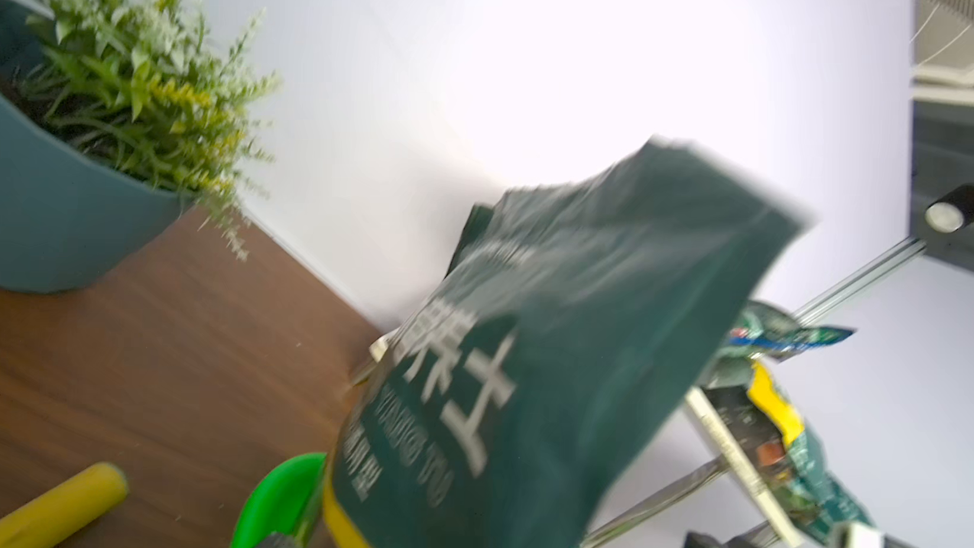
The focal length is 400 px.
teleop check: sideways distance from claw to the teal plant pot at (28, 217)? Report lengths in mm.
left: 257 millimeters
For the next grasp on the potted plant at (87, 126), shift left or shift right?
left
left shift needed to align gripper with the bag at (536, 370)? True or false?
false
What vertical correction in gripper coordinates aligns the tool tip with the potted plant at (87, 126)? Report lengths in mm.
up: 75 millimeters
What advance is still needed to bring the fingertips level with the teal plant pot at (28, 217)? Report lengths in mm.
162 millimeters
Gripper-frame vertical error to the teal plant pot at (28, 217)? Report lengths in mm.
up: 32 millimeters
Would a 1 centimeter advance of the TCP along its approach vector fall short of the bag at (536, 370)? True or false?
true
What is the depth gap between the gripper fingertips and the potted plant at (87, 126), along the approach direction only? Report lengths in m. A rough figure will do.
0.18 meters
